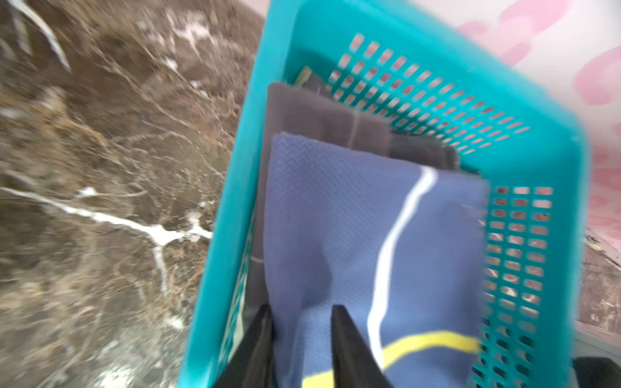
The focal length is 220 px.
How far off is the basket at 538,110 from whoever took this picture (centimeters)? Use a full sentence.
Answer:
The distance between the lens and the basket at 538,110 is 14.9 cm.
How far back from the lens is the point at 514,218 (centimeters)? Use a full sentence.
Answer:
The distance between the lens and the point at 514,218 is 19.2 cm.
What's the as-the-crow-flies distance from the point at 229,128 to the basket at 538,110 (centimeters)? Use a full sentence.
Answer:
distance from the point at 229,128 to the basket at 538,110 is roughly 22.9 cm
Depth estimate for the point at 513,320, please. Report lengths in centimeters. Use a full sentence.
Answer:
The point at 513,320 sits 17.9 cm from the camera.
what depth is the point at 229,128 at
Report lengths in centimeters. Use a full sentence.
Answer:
The point at 229,128 sits 18.9 cm from the camera.
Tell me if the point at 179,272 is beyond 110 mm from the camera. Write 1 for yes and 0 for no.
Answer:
1
